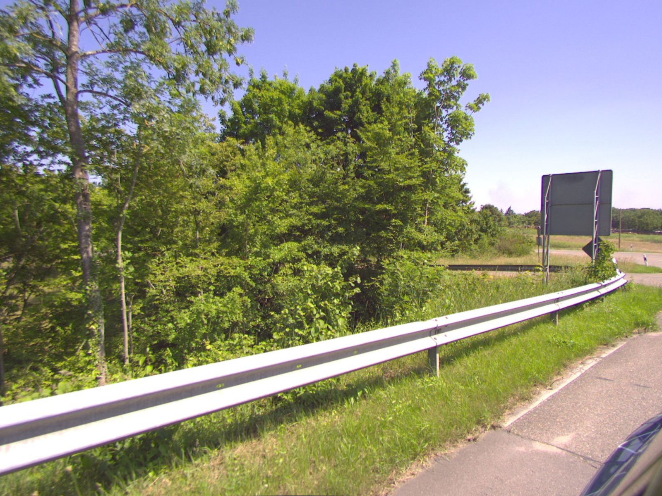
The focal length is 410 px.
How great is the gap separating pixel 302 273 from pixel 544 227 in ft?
28.9

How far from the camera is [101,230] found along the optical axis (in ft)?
26.6

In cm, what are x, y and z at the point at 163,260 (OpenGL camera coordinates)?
(-399, -28, -948)

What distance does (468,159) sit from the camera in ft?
49.2

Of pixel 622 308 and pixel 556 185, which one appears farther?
pixel 556 185

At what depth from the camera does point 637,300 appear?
10.4 meters

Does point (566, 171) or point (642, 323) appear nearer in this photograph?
point (642, 323)

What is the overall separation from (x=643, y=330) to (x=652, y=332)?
0.72 ft

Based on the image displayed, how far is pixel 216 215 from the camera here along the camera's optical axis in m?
11.1

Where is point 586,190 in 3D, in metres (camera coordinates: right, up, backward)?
(8.25, 1.82, -13.99)

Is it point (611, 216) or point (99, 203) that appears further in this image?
point (611, 216)

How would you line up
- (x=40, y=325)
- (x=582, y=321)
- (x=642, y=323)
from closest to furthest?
(x=582, y=321) < (x=642, y=323) < (x=40, y=325)

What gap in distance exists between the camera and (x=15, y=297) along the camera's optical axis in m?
8.34

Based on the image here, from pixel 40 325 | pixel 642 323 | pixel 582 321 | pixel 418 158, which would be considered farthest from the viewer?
pixel 418 158

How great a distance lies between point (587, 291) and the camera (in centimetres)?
871

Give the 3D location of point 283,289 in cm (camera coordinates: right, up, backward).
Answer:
(-132, -110, -1113)

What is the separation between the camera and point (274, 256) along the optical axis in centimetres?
1013

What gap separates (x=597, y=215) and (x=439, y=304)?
29.6 ft

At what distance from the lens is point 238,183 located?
33.0 feet

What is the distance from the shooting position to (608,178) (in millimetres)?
13568

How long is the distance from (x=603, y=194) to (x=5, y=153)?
1637cm

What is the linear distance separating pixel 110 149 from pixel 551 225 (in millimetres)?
13725

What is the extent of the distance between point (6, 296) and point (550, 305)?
10621 mm
